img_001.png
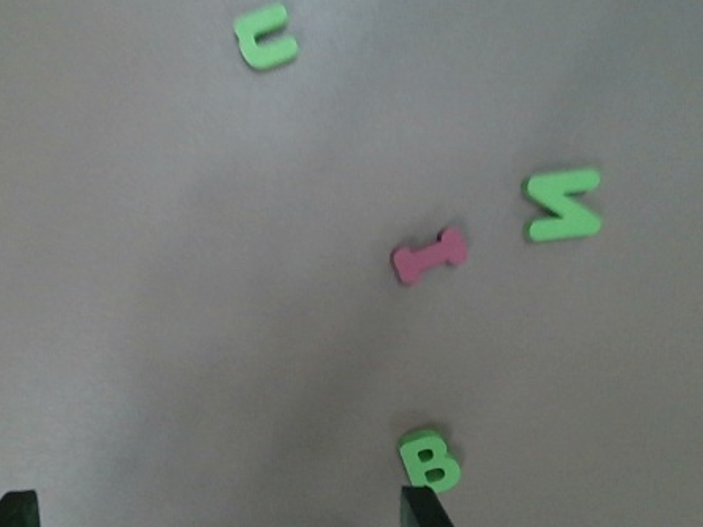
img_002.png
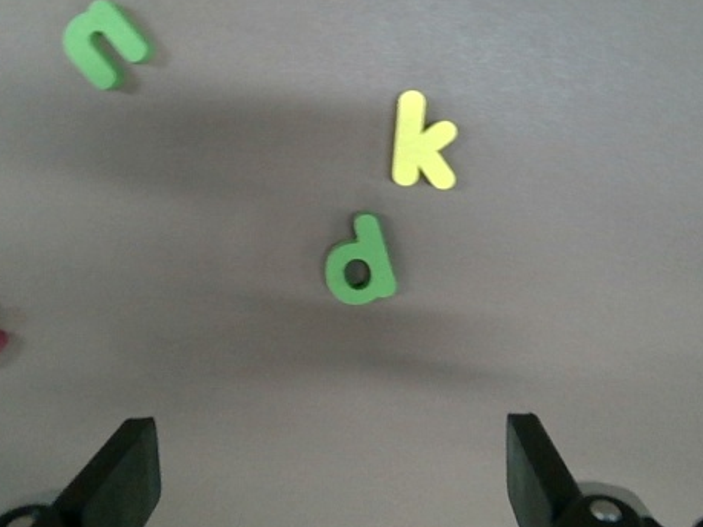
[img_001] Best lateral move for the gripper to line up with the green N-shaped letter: right.
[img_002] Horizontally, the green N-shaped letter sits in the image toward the left.
